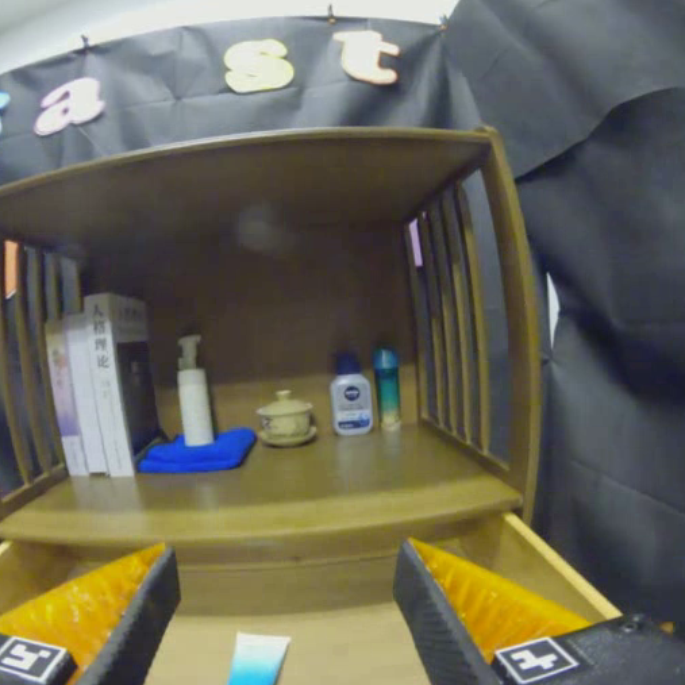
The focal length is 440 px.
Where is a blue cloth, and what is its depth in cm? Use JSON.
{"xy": [172, 458], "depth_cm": 55.3}
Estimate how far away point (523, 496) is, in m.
0.352
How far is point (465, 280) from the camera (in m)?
0.455
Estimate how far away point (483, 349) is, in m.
0.427
